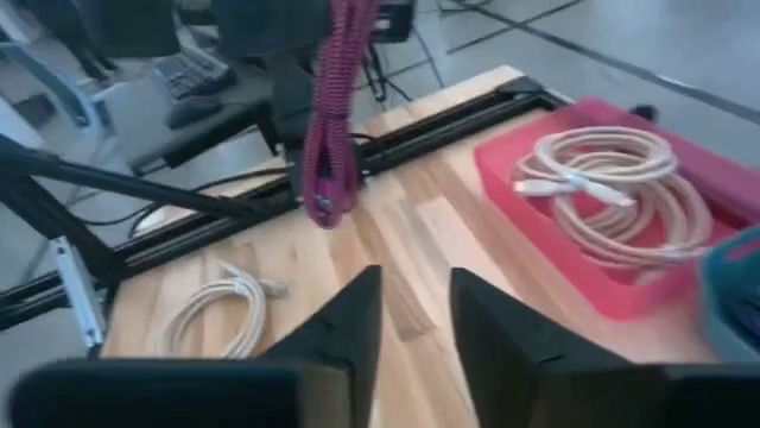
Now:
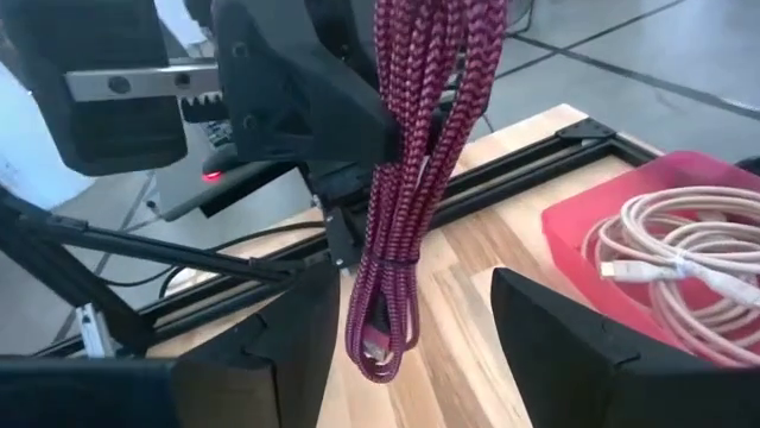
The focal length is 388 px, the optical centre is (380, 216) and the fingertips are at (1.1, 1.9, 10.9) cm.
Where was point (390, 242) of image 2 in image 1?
[328, 97]
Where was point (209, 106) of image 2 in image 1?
[196, 13]
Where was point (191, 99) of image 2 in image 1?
[185, 5]
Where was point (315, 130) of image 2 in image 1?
[274, 23]
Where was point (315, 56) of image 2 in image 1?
out of view
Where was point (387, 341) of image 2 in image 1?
[331, 187]
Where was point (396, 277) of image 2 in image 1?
[334, 128]
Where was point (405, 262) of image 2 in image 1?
[340, 115]
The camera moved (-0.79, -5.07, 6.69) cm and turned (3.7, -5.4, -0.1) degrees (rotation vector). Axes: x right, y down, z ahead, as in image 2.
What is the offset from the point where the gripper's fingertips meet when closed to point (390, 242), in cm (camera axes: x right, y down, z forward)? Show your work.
Same point in image 1: (328, 97)
Lens distortion: small
With the camera's turn undone = (328, 97) rotated by (-3.7, 5.4, 0.1) degrees = (366, 125)
Parallax in y = 125 - 242 = -117 px
Pixels from centre = 125 - 216 = -91 px
Depth = (focal length · move down - pixels from centre · move ahead) / parallax = (388 · (-5.07) - (-91) · 6.69) / (-117) = (-1967.16 - (-608.79)) / (-117) = -1358.37 / (-117) = 11.6 cm
Right of the camera = (x - centre x) · depth / focal length = (390 - 380) · 11.6 / 388 = 0.3 cm
Down from the camera = (y - centre y) · depth / focal length = (242 - 216) · 11.6 / 388 = 0.8 cm
Offset = (right, down, depth) - fingertips = (0.3, 0.8, 11.6) - (1.1, 1.9, 10.9) = (-0.8, -1.1, 0.7) cm
Would closing now pinch that exact spot? maybe
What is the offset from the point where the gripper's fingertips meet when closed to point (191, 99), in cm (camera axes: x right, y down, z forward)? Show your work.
Same point in image 1: (185, 5)
Lens distortion: small
With the camera's turn undone = (185, 5) rotated by (-3.7, 5.4, 0.1) degrees = (234, 44)
Parallax in y = 44 - 99 = -55 px
Pixels from centre = 44 - 216 = -172 px
Depth = (focal length · move down - pixels from centre · move ahead) / parallax = (388 · (-5.07) - (-172) · 6.69) / (-55) = (-1967.16 - (-1150.68)) / (-55) = -816.48 / (-55) = 14.8 cm
Right of the camera = (x - centre x) · depth / focal length = (191 - 380) · 14.8 / 388 = -7.2 cm
Down from the camera = (y - centre y) · depth / focal length = (99 - 216) · 14.8 / 388 = -4.5 cm
Offset = (right, down, depth) - fingertips = (-7.2, -4.5, 14.8) - (1.1, 1.9, 10.9) = (-8.3, -6.4, 3.9) cm
Would closing now pinch that exact spot? no
